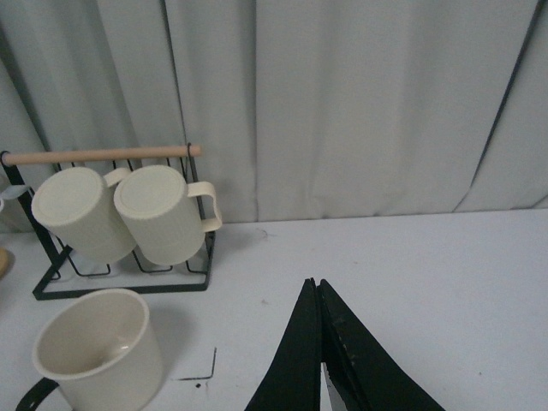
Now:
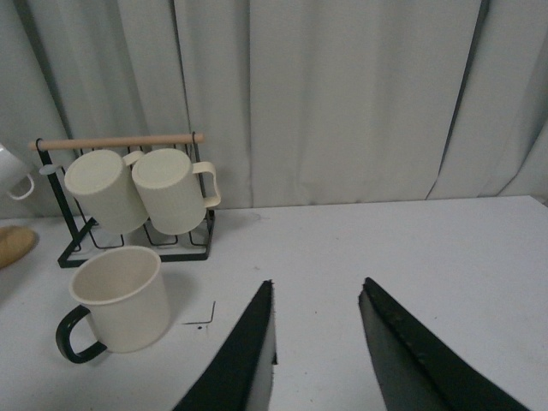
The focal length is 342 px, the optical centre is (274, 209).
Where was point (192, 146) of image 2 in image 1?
[187, 159]
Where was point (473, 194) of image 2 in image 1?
[506, 207]
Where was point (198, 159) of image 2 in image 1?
[194, 175]
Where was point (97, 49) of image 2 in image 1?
[70, 42]
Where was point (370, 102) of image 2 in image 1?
[398, 105]
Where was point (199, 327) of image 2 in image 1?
[198, 385]
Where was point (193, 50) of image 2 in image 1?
[188, 43]
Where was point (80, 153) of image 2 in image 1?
[57, 167]
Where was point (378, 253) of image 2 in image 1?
[405, 281]
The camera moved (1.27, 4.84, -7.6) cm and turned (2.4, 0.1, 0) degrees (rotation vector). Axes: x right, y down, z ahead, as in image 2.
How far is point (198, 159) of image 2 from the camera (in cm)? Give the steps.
In image 1: (194, 175)
Lens distortion: small
Corrected for the turn = (194, 175) rotated by (-2.4, -0.1, 0) degrees = (194, 189)
Parallax in y = 189 - 159 = 30 px
Pixels from centre = 189 - 209 = -20 px
Depth = (focal length × move down - pixels from centre × move ahead) / parallax = (342 × 4.84 - (-20) × (-7.6)) / 30 = (1655.28 - 152) / 30 = 1503.28 / 30 = 50.1 cm
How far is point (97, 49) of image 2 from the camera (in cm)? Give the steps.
In image 1: (70, 42)
Lens distortion: small
Corrected for the turn = (70, 42) rotated by (-2.4, -0.1, 0) degrees = (73, 59)
Parallax in x = 73 - 97 = -24 px
Pixels from centre = 73 - 274 = -201 px
Depth = (focal length × move right - pixels from centre × move ahead) / parallax = (342 × 1.27 - (-201) × (-7.6)) / (-24) = (434.34 - 1527.6) / (-24) = -1093.26 / (-24) = 45.6 cm
